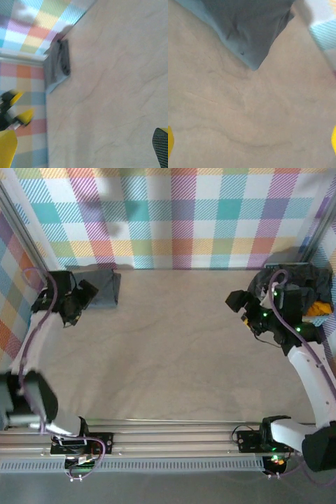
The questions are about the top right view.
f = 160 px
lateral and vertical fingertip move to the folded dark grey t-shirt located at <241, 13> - left by 1.7 centimeters, then up by 4.7 centimeters
